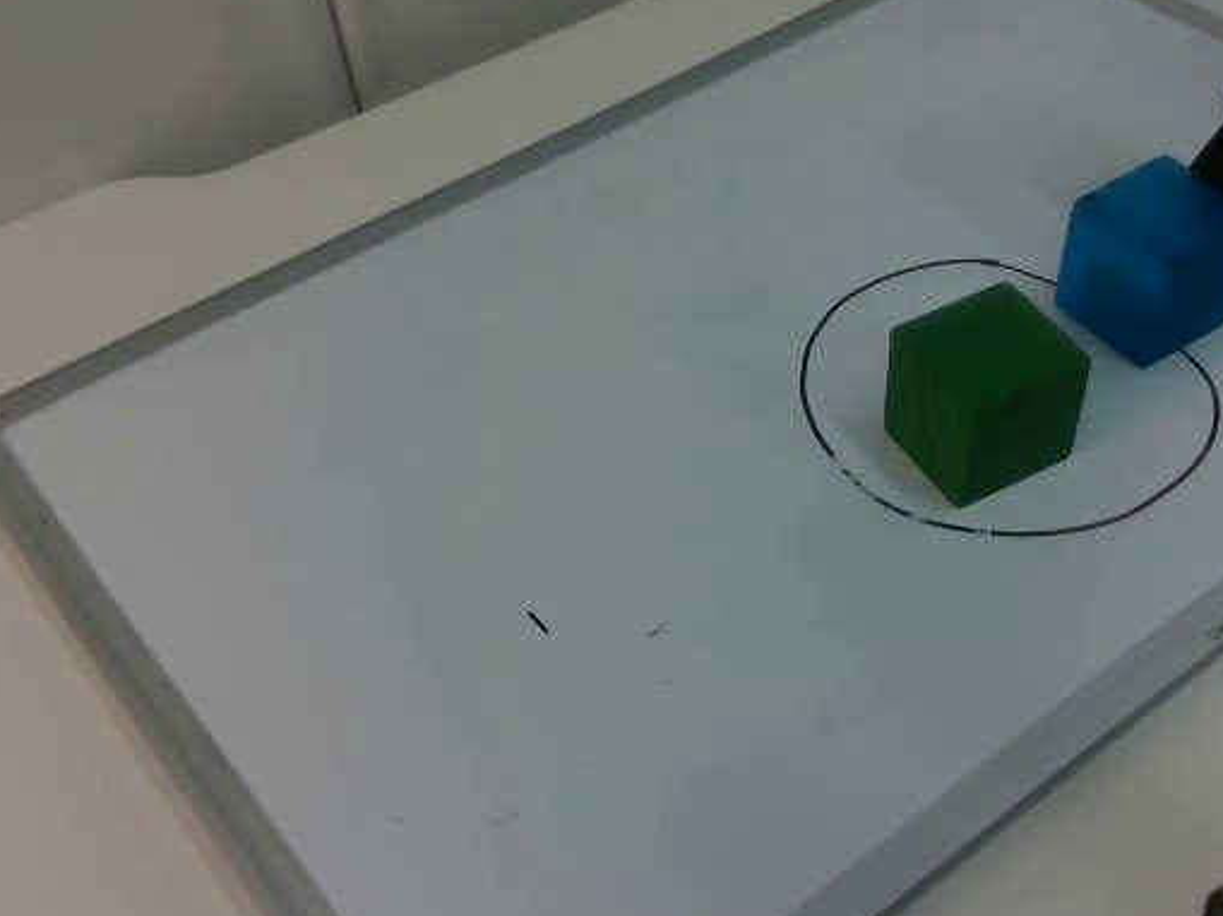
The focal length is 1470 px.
**With fingers that open to 3.3 centimeters, is the green cube @ [986, 381] too wide for the gripper to close around it?**
yes

**which direction does the circle need to be dragged to reach the green cube @ [986, 381], right or left?**
left

**In which horizontal direction must the blue cube @ [1161, 248] be translated to be centred in the frame?**
left

**quick one: in the image, would the circle go down or up to get to the blue cube @ [1161, 248]?**
up

